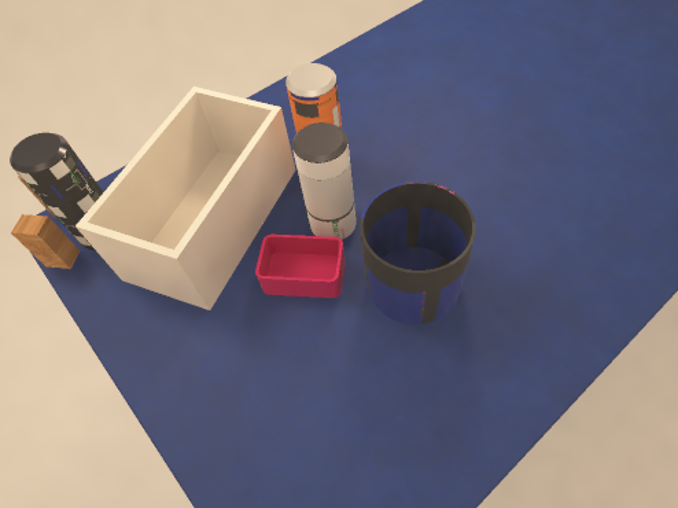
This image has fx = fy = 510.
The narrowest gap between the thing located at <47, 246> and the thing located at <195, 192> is 6 cm.
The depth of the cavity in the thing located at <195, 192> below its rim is 9 cm.
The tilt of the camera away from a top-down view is 35°.
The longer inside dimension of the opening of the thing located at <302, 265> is 8 cm.
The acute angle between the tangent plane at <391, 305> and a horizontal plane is 87°.
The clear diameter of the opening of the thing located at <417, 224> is 10 cm.
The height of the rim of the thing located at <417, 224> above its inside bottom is 10 cm.
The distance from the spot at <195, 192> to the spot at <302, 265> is 17 cm.
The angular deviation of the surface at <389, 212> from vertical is 1°.
